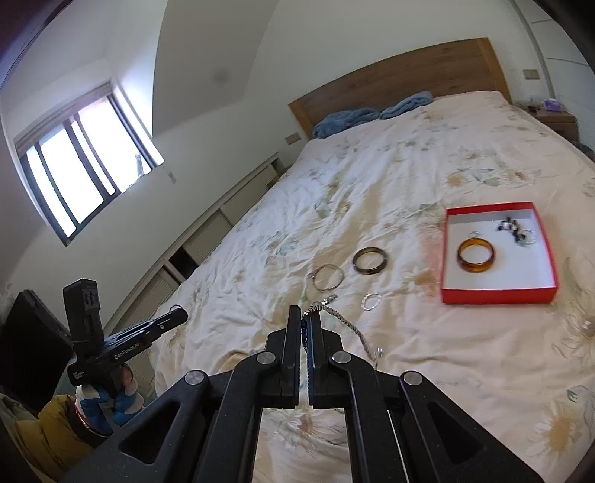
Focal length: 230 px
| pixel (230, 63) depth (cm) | 136.6 |
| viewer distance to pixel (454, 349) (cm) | 24.6 |
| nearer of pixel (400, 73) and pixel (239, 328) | pixel (239, 328) |
